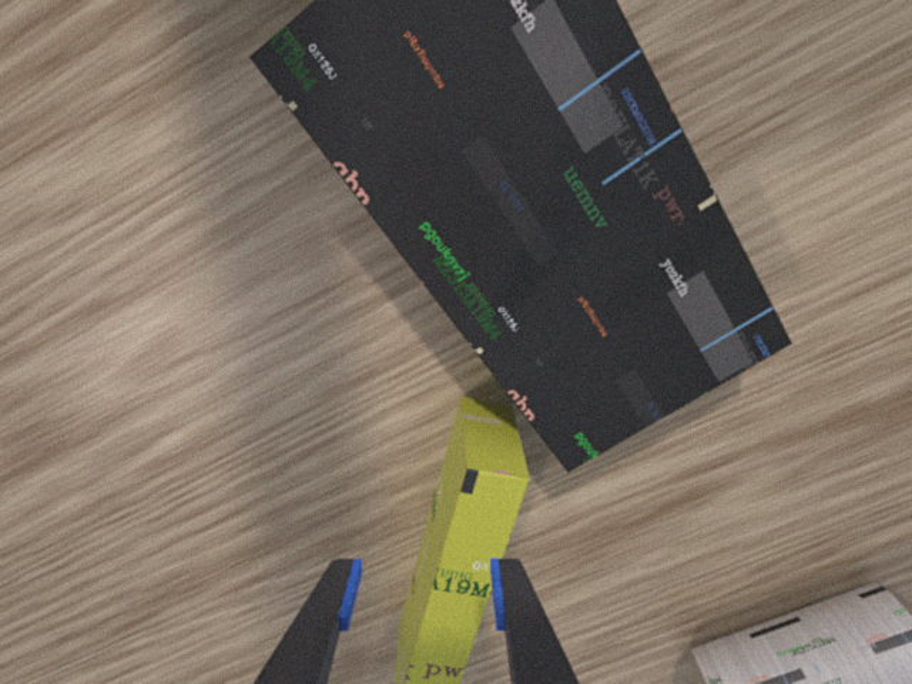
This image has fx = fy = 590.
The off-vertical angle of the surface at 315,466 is 90°.
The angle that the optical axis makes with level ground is 66°.
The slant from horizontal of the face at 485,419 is 90°.
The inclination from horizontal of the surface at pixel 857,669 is 54°.
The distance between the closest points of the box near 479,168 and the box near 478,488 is 1.0 cm.
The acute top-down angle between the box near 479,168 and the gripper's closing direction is 55°.
